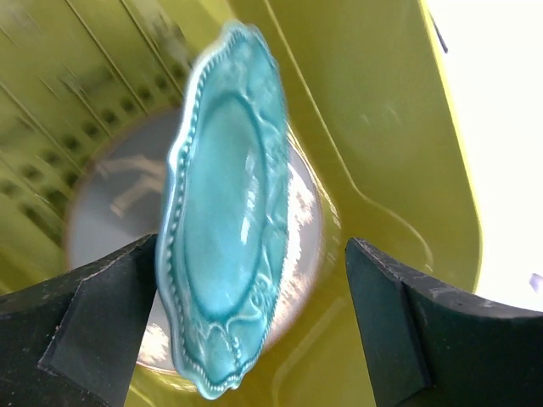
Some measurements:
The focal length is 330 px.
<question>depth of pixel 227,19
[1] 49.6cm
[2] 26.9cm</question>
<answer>[2] 26.9cm</answer>
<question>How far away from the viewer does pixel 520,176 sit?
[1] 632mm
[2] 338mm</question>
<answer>[1] 632mm</answer>
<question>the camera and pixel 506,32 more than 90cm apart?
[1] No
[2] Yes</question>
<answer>[1] No</answer>
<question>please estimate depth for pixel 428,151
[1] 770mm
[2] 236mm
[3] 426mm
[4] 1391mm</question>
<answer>[2] 236mm</answer>
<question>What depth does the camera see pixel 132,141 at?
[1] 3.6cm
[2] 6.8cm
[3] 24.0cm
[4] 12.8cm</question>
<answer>[3] 24.0cm</answer>
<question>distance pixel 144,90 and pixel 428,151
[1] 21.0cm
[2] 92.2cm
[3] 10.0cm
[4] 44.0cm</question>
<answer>[1] 21.0cm</answer>
